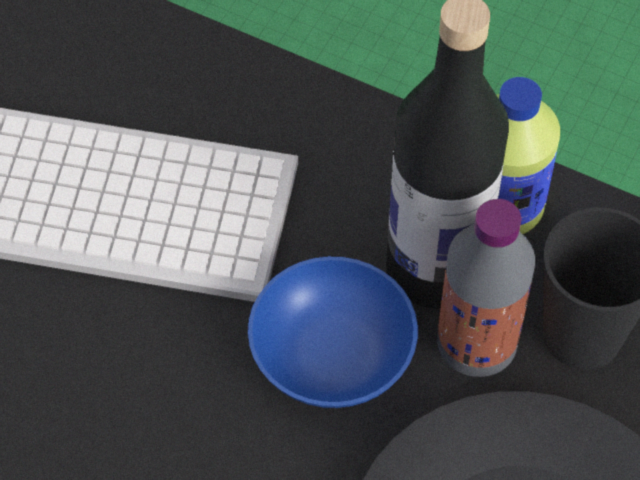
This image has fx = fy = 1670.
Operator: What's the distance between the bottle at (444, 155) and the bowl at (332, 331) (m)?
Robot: Roughly 0.21 m in a straight line.
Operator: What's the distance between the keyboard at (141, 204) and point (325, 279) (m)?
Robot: Roughly 0.16 m in a straight line.
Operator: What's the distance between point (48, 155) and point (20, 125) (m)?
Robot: Roughly 0.04 m in a straight line.
